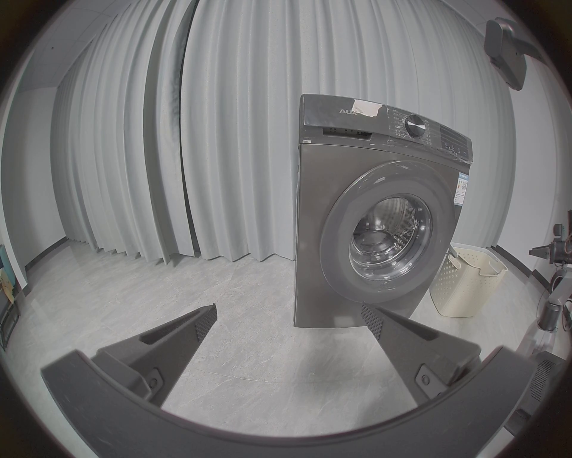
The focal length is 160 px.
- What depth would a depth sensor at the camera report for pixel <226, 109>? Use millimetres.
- I'd say 724 millimetres.
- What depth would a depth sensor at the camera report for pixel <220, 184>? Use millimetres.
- I'd say 861 millimetres.
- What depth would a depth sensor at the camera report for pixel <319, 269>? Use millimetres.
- I'd say 467 millimetres.
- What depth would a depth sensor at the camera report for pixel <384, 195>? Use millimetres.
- I'd say 366 millimetres.
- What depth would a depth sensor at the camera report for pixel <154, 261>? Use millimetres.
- I'd say 1030 millimetres.
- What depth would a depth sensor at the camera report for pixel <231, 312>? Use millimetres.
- I'd say 697 millimetres.
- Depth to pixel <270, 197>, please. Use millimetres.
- The depth is 970 millimetres.
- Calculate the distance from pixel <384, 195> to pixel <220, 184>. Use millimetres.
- Roughly 836 millimetres.
